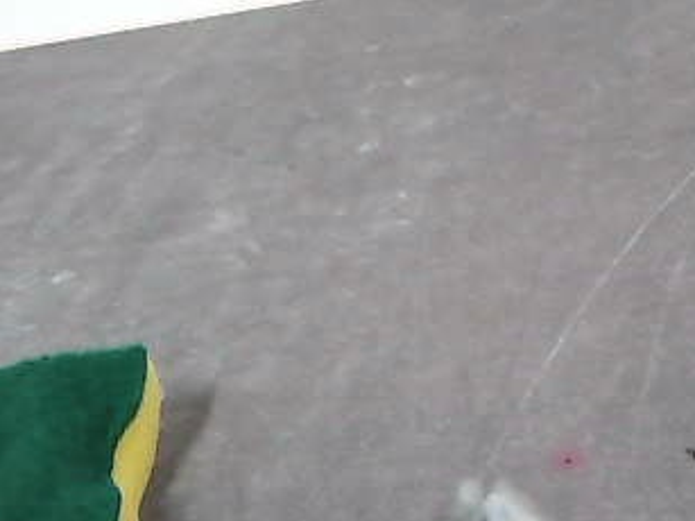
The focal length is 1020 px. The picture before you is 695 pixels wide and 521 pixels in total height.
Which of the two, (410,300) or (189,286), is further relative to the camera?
(189,286)

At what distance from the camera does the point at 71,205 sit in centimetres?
54.8

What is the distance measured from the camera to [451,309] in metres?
0.384

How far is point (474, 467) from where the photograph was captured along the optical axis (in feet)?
1.009

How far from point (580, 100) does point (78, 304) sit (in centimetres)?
26.1

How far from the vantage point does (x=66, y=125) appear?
2.143 ft

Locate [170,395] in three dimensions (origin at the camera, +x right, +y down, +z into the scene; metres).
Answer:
(-0.063, 0.049, 0.380)

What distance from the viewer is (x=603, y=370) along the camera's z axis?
13.03 inches

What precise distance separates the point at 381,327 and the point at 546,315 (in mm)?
63

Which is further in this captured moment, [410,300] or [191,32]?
[191,32]

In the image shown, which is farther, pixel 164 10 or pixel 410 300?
pixel 164 10

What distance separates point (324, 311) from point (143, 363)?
83 millimetres

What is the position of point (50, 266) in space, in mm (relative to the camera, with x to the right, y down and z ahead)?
(-135, 3, 494)

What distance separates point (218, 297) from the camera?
43.3cm

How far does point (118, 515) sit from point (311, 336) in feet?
0.393

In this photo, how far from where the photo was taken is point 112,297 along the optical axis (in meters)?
0.454

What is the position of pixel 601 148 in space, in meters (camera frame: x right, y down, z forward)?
(0.117, -0.053, 0.467)

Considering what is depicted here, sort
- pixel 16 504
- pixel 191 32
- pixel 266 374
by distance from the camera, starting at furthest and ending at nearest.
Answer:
1. pixel 191 32
2. pixel 266 374
3. pixel 16 504

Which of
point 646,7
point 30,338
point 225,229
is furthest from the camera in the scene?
point 646,7

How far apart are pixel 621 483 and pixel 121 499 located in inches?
5.69

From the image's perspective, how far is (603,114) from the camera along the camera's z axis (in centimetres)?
49.7

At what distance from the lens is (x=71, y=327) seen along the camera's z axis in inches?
17.36

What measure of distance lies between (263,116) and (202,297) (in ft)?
0.618
